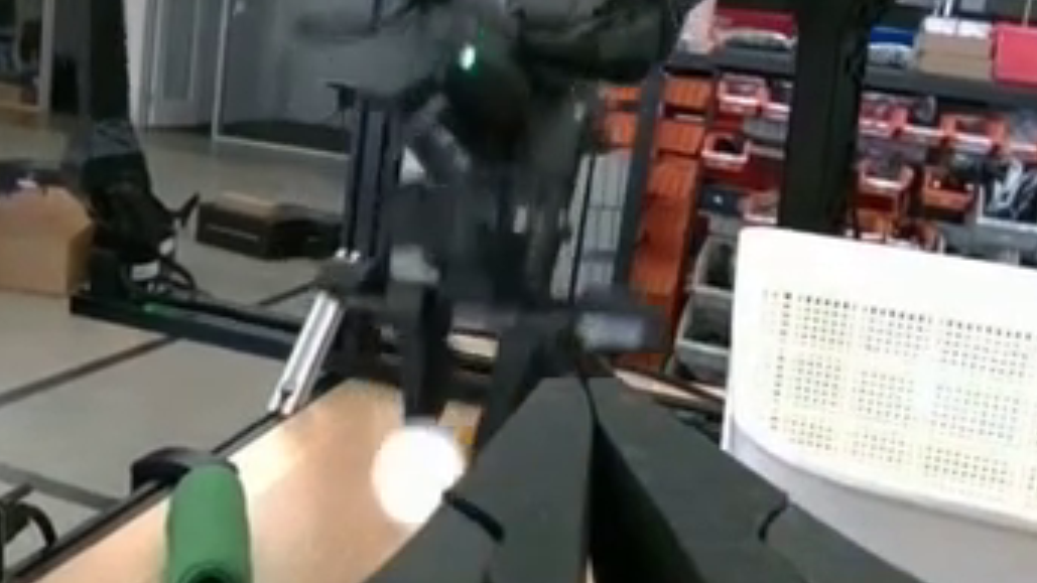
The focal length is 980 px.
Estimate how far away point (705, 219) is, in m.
2.483
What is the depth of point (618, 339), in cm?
45.0
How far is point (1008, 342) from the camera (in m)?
0.394
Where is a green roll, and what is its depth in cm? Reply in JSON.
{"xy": [207, 566], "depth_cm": 44.5}
